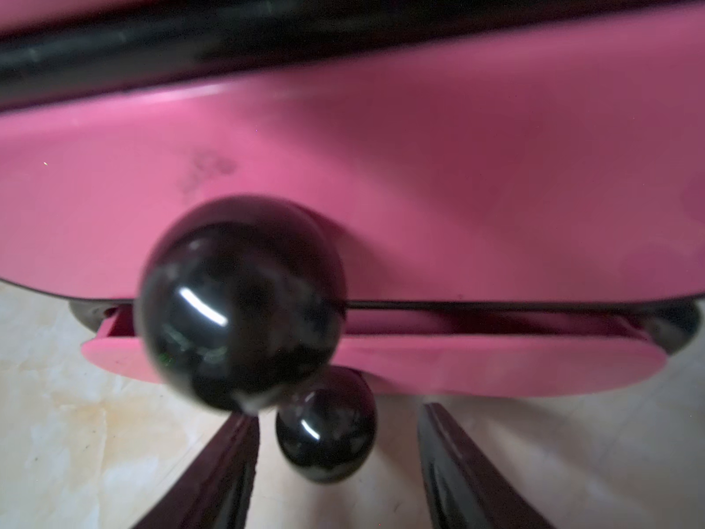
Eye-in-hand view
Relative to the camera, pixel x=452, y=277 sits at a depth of 2.6 inches.
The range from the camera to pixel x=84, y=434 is 5.2 inches.
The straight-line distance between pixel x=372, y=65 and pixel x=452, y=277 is 1.7 inches.
